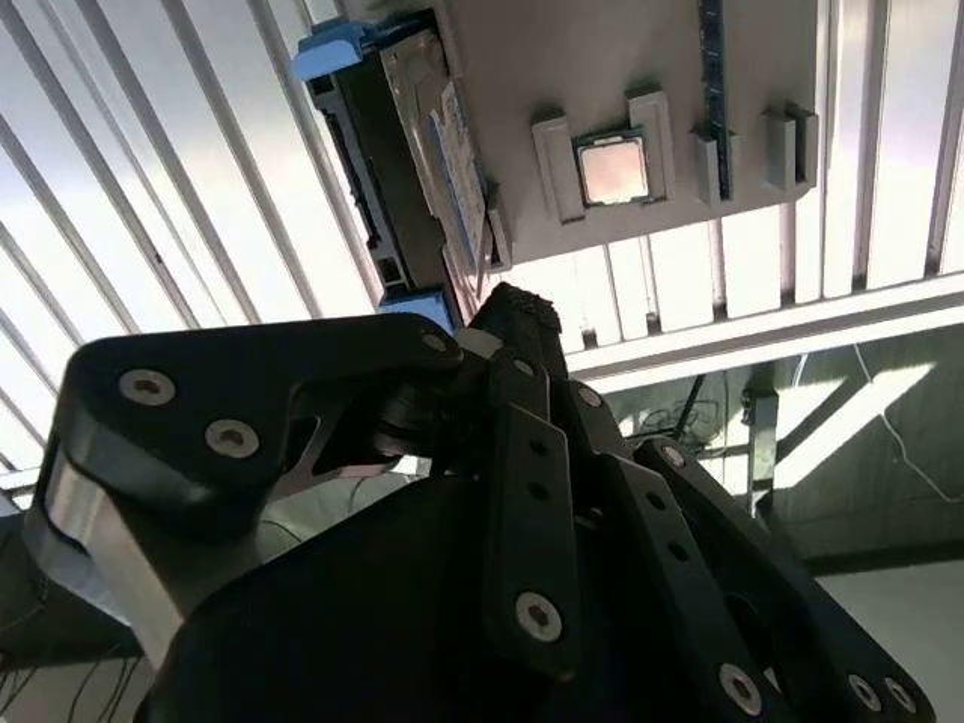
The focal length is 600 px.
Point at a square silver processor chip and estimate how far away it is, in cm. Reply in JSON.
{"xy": [610, 161], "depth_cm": 29.9}
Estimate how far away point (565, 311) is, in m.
0.365
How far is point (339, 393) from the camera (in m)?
0.094
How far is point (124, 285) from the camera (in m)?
0.365
